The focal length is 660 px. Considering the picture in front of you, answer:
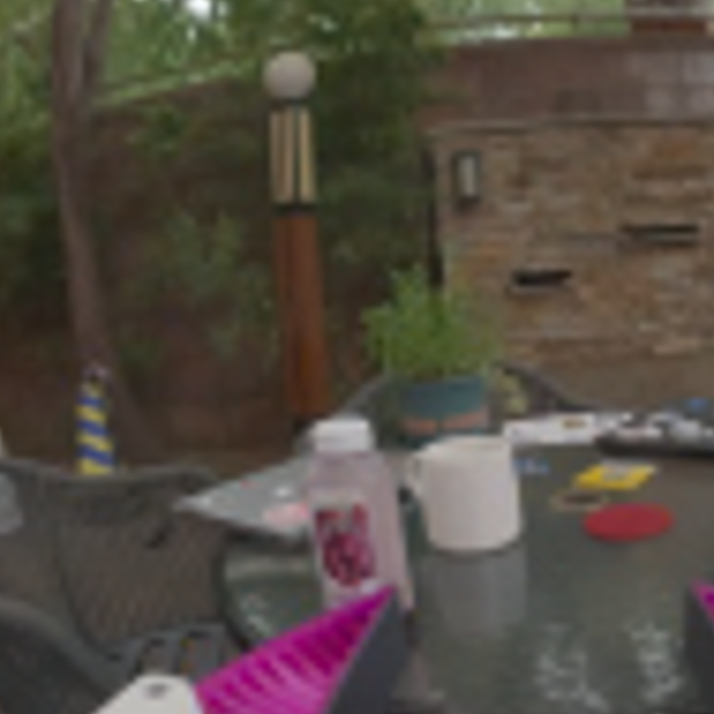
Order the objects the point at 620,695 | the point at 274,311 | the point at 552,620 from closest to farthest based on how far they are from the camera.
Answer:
the point at 620,695 < the point at 552,620 < the point at 274,311

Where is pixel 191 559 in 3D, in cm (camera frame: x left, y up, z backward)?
(31.1, -35.2, -110.9)

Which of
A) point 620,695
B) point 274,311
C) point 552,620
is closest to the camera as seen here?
point 620,695

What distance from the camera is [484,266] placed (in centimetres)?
359.0

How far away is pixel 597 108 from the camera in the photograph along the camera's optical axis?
11.078 feet

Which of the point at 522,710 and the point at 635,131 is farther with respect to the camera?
the point at 635,131

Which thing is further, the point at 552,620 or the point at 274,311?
the point at 274,311

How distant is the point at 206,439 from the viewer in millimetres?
3682

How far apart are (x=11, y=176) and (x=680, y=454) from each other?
3.883 meters

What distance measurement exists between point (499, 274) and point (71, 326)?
250.0 cm

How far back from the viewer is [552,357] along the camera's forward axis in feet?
11.838

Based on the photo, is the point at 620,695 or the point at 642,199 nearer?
the point at 620,695

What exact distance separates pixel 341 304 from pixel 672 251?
6.233 ft

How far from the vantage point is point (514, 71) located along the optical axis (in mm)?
3418

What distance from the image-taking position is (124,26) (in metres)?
3.353

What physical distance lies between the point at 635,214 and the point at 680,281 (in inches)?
18.96

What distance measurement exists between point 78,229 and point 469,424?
3106mm

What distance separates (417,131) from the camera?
3.384 m

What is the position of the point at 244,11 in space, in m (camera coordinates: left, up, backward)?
(0.737, 1.855, -3.245)

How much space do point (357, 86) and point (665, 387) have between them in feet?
7.991

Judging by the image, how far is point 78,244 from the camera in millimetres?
3410

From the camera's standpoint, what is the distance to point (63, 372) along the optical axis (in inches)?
143.68

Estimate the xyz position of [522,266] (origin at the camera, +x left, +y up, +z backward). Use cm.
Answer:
(-90.9, 50.6, -355.9)
